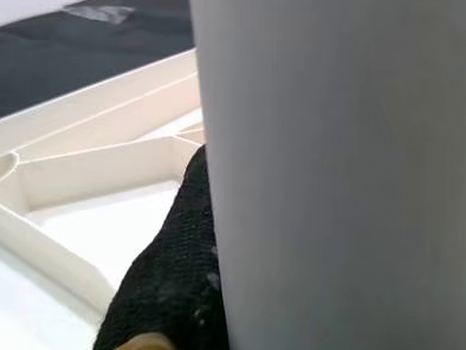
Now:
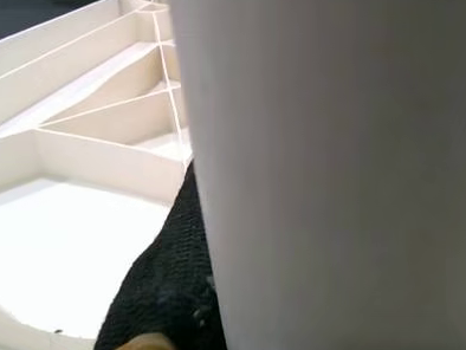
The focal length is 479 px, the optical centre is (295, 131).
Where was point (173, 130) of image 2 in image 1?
hidden
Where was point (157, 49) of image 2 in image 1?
hidden
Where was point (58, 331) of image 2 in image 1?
hidden
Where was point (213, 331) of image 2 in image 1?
on the gripper
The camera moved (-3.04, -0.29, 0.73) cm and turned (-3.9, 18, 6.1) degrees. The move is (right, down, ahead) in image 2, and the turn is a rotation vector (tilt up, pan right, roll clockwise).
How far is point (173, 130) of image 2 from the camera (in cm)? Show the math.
Same point in image 1: hidden, so can't triangulate
Estimated depth ~ 32.3 cm
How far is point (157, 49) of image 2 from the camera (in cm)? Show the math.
Same point in image 1: hidden, so can't triangulate
Estimated depth ~ 38.2 cm
